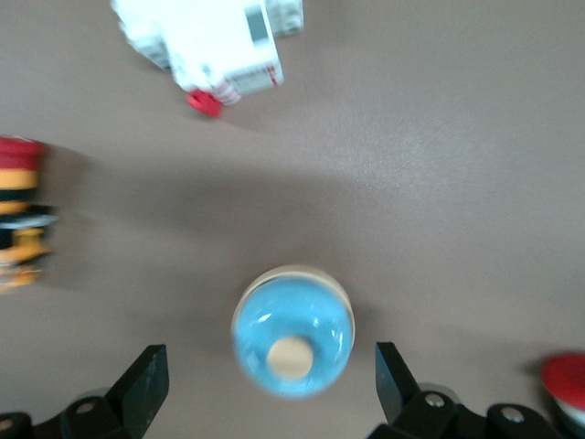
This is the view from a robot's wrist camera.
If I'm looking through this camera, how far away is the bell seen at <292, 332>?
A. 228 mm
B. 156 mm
B
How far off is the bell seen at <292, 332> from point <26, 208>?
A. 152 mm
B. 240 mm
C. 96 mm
A
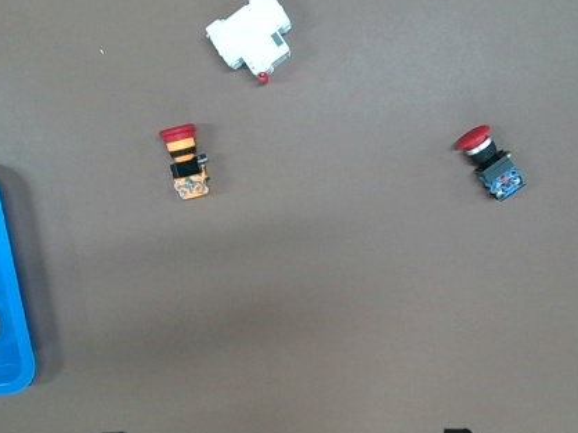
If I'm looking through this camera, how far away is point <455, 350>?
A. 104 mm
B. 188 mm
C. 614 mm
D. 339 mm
C
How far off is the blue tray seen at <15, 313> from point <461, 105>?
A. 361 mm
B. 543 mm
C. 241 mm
B
